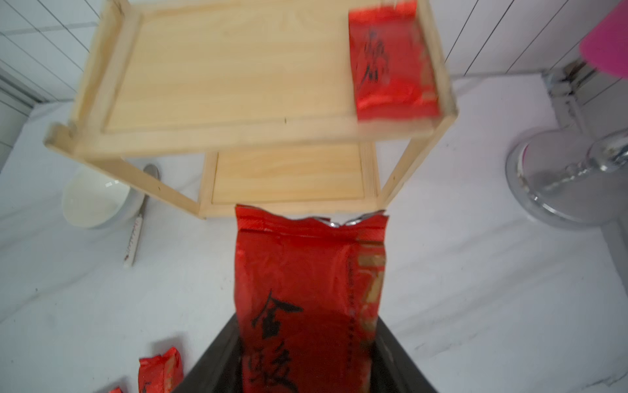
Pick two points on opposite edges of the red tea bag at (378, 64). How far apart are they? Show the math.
True size ≈ 5.6 cm
Opposite edges: (351, 68), (429, 58)
Size in the image = √((429 - 351)² + (68 - 58)²) = 79 px
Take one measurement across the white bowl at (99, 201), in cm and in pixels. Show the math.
True size ≈ 11.7 cm
Opposite edges: (63, 189), (129, 217)
Size in the image = √((129 - 63)² + (217 - 189)²) = 72 px
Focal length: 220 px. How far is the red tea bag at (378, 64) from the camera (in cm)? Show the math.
Depth = focal length × true size / size in the image = 220 × 5.6 / 79 = 15.6 cm
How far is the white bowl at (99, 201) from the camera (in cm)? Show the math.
Depth = focal length × true size / size in the image = 220 × 11.7 / 72 = 35.8 cm
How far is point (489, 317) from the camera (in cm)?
30.1
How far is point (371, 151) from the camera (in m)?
0.38
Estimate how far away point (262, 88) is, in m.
0.20
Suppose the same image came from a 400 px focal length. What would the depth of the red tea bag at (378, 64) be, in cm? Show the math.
Depth = focal length × true size / size in the image = 400 × 5.6 / 79 = 28.4 cm
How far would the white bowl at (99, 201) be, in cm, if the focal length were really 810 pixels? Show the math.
Depth = focal length × true size / size in the image = 810 × 11.7 / 72 = 131.6 cm
